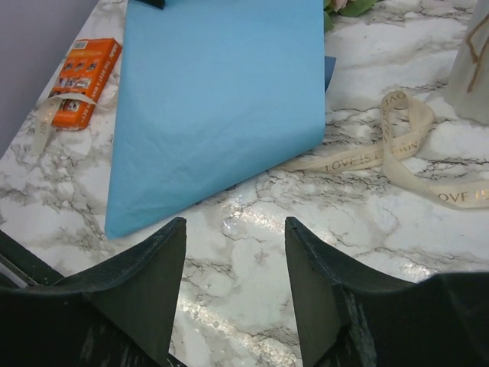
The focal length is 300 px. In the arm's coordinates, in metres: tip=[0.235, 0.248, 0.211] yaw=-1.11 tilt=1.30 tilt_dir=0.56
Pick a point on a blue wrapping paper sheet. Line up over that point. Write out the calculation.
Blue wrapping paper sheet: at (221, 88)
Spot straight below the gripper: (304, 272)
Gap right in the image ≈ -0.060 m
Gap up in the image ≈ 0.190 m
Image right, in the arm's axes = (cos(yaw), sin(yaw)) = (cos(-1.11), sin(-1.11)) = (0.445, -0.896)
Image up, in the arm's axes = (-sin(yaw), cos(yaw)) = (0.896, 0.445)
Move = gap right · image right + gap up · image up = -0.060 · (0.445, -0.896) + 0.190 · (0.896, 0.445) = (0.144, 0.138) m
Goal = tip + move = (0.235, 0.248) + (0.144, 0.138) = (0.379, 0.386) m
Distance to move = √(0.144² + 0.138²) = 0.199 m
Lined up before the move (within 0.02 m)? 0.199 ≥ 0.02, so no
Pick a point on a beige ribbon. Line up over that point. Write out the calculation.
Beige ribbon: at (386, 153)
Spot straight below the gripper: (304, 272)
Gap right in the image ≈ 0.102 m
Gap up in the image ≈ 0.119 m
Image right, in the arm's axes = (cos(yaw), sin(yaw)) = (cos(-1.11), sin(-1.11)) = (0.445, -0.896)
Image up, in the arm's axes = (-sin(yaw), cos(yaw)) = (0.896, 0.445)
Move = gap right · image right + gap up · image up = 0.102 · (0.445, -0.896) + 0.119 · (0.896, 0.445) = (0.152, -0.038) m
Goal = tip + move = (0.235, 0.248) + (0.152, -0.038) = (0.387, 0.210) m
Distance to move = √(0.152² + (-0.038)²) = 0.157 m
Lined up before the move (within 0.02 m)? 0.157 ≥ 0.02, so no
